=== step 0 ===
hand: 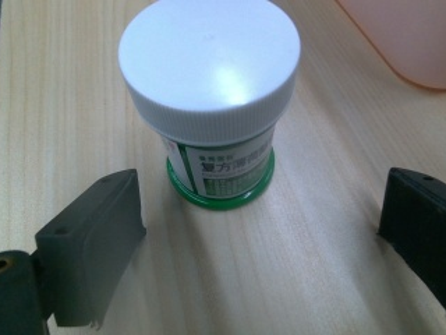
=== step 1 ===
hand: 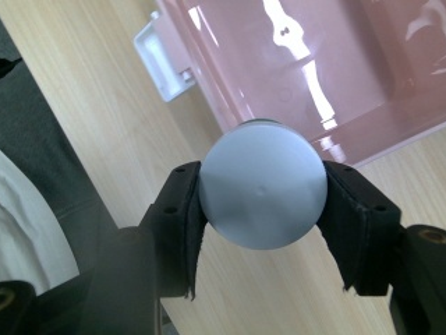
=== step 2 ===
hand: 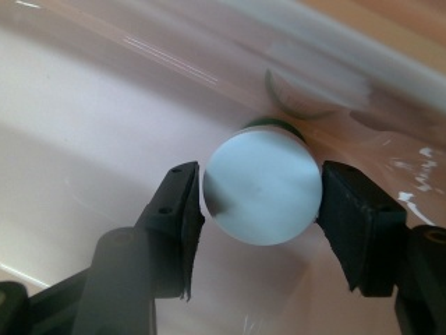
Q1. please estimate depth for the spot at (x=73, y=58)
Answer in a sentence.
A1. The estimated depth of the spot at (x=73, y=58) from the camera is 0.152 m.

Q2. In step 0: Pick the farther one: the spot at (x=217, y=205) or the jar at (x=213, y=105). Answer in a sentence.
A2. Of the spot at (x=217, y=205) and the jar at (x=213, y=105), the more remote from the camera is the spot at (x=217, y=205).

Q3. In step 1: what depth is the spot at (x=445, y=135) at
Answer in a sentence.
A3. The spot at (x=445, y=135) has a depth from the camera of 0.278 m.

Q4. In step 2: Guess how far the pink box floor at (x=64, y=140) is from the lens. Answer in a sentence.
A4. The pink box floor at (x=64, y=140) has a depth from the camera of 0.161 m.

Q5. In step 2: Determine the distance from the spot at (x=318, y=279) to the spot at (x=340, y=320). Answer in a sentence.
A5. The distance from the spot at (x=318, y=279) to the spot at (x=340, y=320) is 0.030 m.

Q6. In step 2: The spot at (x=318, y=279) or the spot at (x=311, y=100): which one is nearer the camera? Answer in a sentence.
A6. When the spot at (x=318, y=279) and the spot at (x=311, y=100) are compared by distance to the camera, the closer is the spot at (x=311, y=100).

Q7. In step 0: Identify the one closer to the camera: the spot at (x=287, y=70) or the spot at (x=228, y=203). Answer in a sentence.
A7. Comparing the spot at (x=287, y=70) with the spot at (x=228, y=203), the nearer to the camera is the spot at (x=287, y=70).

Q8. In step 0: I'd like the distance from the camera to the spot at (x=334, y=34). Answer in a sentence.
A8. The distance from the camera to the spot at (x=334, y=34) is 0.145 m.

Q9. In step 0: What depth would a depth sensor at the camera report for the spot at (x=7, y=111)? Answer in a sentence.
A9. The estimated depth of the spot at (x=7, y=111) from the camera is 0.131 m.

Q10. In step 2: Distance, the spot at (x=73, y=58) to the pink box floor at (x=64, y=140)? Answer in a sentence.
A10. The distance of the spot at (x=73, y=58) from the pink box floor at (x=64, y=140) is about 0.042 m.

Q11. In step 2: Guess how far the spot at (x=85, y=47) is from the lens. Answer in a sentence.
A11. Measured from the camera, the spot at (x=85, y=47) is 0.151 m away.

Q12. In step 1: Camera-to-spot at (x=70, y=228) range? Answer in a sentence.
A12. From where the picture was taken, the spot at (x=70, y=228) is about 0.408 m away.

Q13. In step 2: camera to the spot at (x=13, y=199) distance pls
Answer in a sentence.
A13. From the lens, the spot at (x=13, y=199) is about 0.170 m away.

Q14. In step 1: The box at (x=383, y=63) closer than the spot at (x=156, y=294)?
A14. no

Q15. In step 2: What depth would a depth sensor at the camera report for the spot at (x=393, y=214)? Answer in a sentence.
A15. From the lens, the spot at (x=393, y=214) is about 0.068 m away.

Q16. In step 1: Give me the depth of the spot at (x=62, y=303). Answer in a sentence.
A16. The range from the camera to the spot at (x=62, y=303) is 0.061 m.

